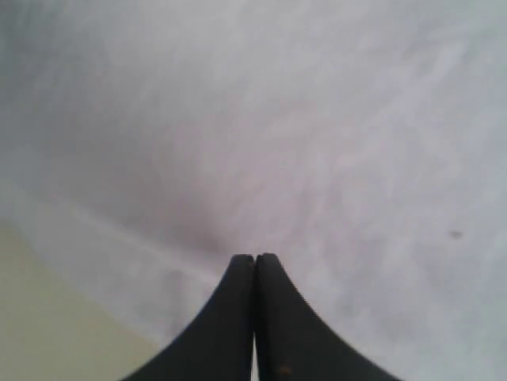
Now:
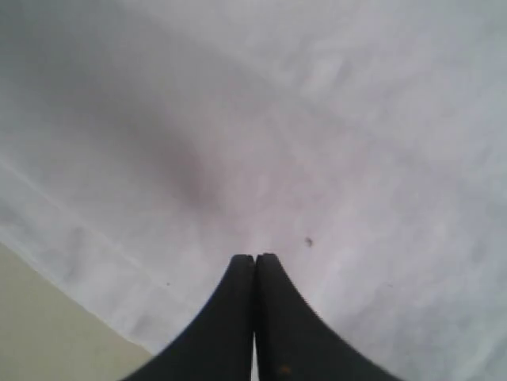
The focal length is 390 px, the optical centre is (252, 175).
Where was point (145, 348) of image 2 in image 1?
out of view
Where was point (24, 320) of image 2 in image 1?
out of view
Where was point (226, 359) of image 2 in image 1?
on the gripper
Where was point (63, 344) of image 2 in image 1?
out of view
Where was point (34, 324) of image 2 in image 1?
out of view
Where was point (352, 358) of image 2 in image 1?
on the gripper
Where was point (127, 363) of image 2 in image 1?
out of view
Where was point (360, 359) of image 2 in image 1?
on the gripper
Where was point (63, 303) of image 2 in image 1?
out of view
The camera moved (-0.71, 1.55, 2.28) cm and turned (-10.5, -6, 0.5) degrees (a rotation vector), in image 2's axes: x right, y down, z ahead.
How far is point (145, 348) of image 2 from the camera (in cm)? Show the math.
Same point in image 1: out of view, so can't triangulate
Depth by eye: about 19.0 cm
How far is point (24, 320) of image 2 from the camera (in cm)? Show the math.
Same point in image 1: out of view, so can't triangulate
Depth by eye: about 21.9 cm
